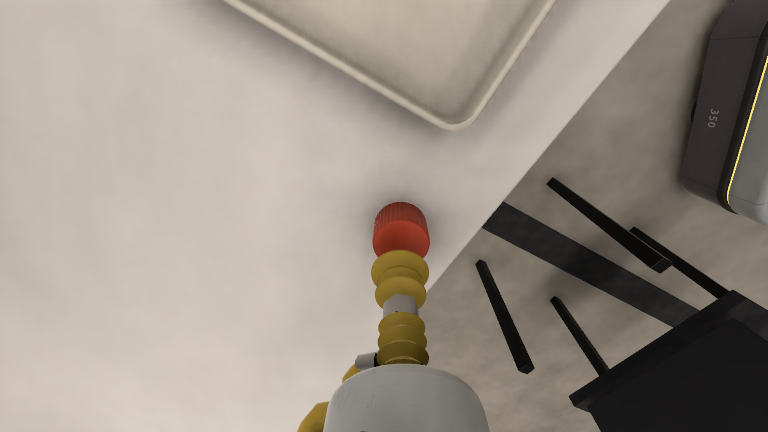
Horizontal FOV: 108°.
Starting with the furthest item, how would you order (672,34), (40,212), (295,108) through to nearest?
(672,34) → (40,212) → (295,108)

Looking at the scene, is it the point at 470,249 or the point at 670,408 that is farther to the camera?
the point at 470,249

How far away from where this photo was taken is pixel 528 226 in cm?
100.5

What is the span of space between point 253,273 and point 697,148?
3.849 feet

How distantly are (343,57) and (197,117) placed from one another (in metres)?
0.075

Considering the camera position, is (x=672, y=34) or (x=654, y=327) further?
(x=654, y=327)

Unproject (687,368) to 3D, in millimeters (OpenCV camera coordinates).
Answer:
(611, 307, 571)

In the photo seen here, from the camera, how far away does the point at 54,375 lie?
0.231 metres

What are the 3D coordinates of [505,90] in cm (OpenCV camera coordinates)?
(5.2, -5.4, 12.1)

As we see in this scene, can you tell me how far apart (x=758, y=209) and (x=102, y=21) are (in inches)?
46.67

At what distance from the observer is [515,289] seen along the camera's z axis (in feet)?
3.785

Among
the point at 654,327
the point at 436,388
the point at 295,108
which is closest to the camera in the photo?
the point at 436,388

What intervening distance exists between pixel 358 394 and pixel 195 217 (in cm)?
14.1

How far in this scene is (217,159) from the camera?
0.139 m

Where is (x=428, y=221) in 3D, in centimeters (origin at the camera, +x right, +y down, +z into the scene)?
(2.4, 0.3, 15.3)

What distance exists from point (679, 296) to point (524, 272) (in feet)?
2.151

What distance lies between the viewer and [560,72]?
117 mm

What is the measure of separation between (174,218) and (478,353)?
1.474 m

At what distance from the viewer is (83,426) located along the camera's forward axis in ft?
0.886

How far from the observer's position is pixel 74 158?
0.462ft

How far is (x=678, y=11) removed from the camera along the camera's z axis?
706mm

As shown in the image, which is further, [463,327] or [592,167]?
[463,327]

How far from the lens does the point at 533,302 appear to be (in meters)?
1.185
